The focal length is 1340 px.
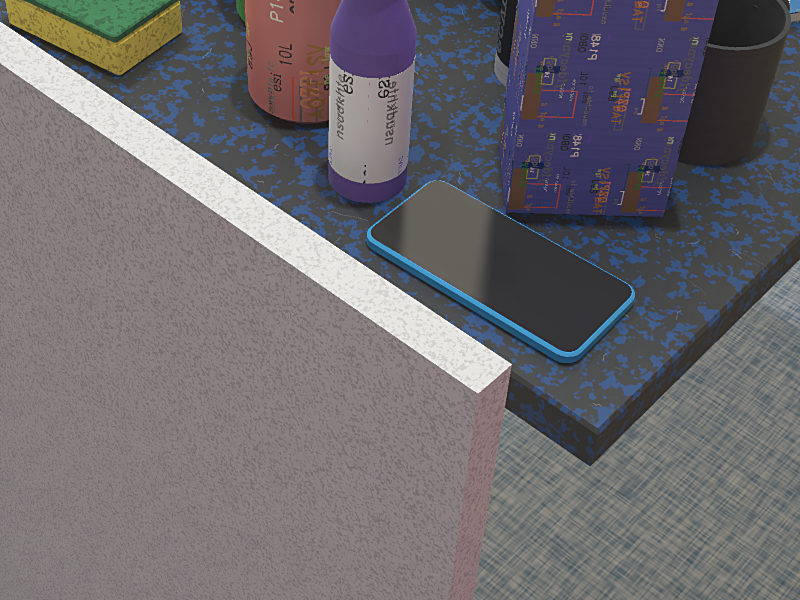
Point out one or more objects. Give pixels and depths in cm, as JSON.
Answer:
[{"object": "phone", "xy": [502, 270], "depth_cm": 73.7}]

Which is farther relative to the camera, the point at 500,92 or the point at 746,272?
the point at 500,92

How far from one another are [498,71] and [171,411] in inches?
12.92

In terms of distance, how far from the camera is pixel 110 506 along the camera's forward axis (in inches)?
32.85

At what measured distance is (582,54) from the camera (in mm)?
702

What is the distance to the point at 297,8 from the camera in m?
0.764

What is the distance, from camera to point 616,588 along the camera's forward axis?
66.52 inches

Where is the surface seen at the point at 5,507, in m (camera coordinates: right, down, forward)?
(-0.294, 0.155, 0.998)

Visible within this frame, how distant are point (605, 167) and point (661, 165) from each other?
0.104ft

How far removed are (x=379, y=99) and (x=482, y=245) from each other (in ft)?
0.327

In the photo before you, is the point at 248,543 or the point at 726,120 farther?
the point at 726,120

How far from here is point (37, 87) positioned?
60.3cm

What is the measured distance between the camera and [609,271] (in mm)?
752

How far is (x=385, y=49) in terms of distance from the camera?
70.8 centimetres

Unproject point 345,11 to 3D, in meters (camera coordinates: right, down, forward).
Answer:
(-0.029, -0.152, 0.706)

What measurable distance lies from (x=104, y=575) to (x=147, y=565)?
0.088m

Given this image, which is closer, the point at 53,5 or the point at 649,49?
the point at 649,49

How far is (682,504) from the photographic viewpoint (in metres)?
1.786
